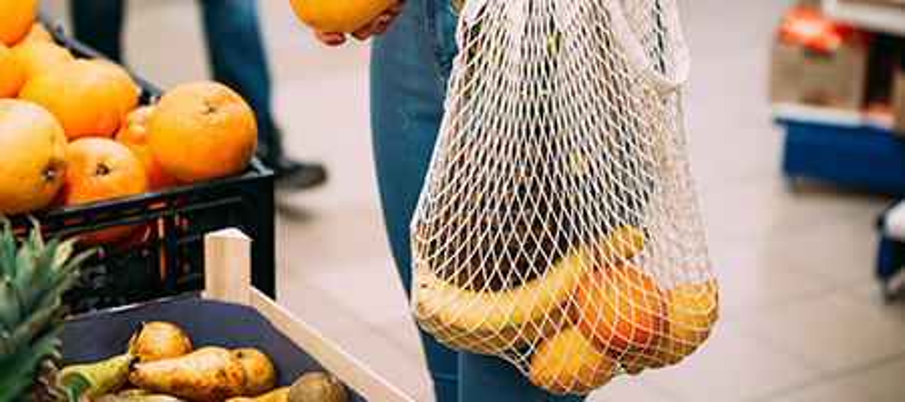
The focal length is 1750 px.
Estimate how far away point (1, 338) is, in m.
1.118
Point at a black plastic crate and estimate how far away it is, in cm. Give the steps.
Location: (165, 238)
Opposite edges: (15, 228), (272, 212)
Span in the image = √((272 − 15)² + (228 − 212)²) = 257 px
True span ≈ 21.5 cm
Depth = focal length × true span / span in the image = 1750 × 21.5 / 257 = 146.4 cm
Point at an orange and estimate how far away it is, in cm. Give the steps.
Location: (79, 97)
Opposite edges: (29, 79), (125, 113)
Span in the image = √((125 − 29)² + (113 − 79)²) = 102 px
True span ≈ 8.9 cm
Depth = focal length × true span / span in the image = 1750 × 8.9 / 102 = 152.7 cm
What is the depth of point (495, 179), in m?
1.329
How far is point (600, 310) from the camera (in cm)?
132.7
